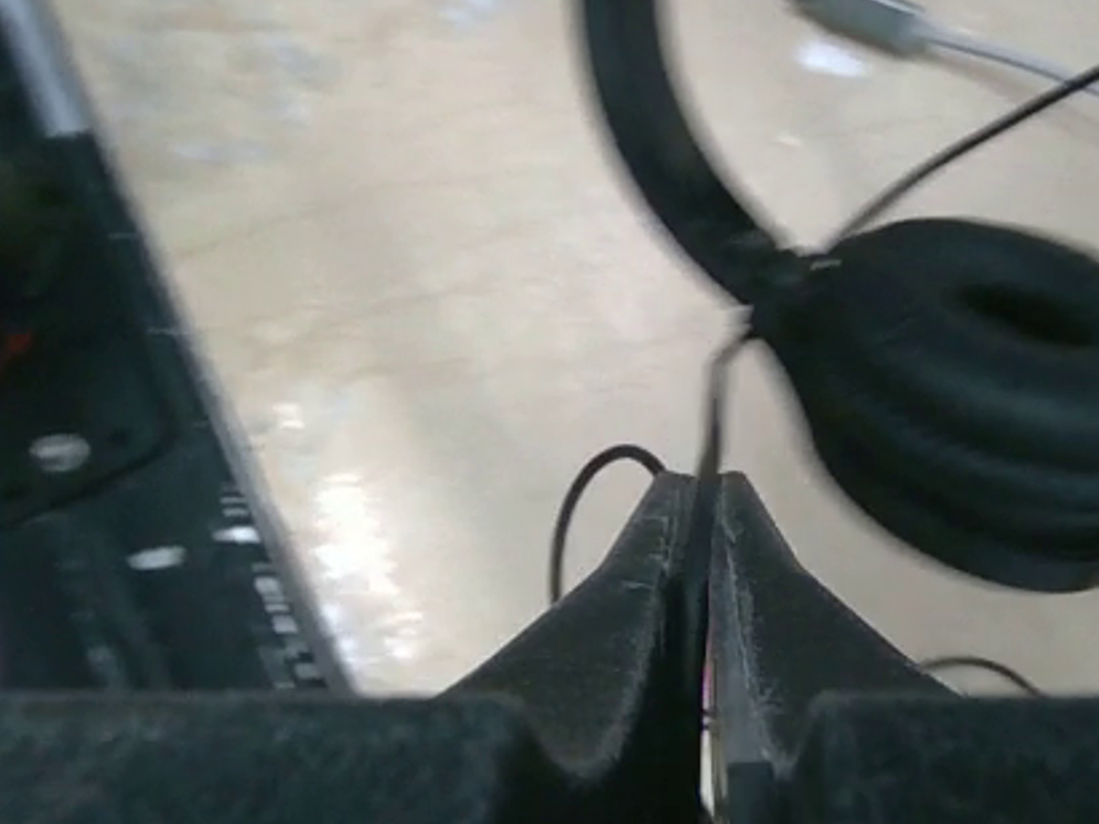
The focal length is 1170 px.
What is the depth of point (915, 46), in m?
0.42
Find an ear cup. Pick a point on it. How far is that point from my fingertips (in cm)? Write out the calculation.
Where the fingertips would meet: pixel (699, 493), depth ≈ 15.0 cm
Ear cup: pixel (993, 367), depth ≈ 18.0 cm
Forward = object depth - fingertip depth = 18.0 - 15.0 = 3.0 cm
Right of the fingertips ≈ 4.5 cm
Down from the fingertips ≈ -1.6 cm
Straight-line distance = sqrt(forward^2 + right^2 + down^2) = sqrt(3.0^2 + 4.5^2 + (-1.6)^2) = 5.6 cm
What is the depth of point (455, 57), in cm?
43.3
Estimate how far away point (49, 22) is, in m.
0.45
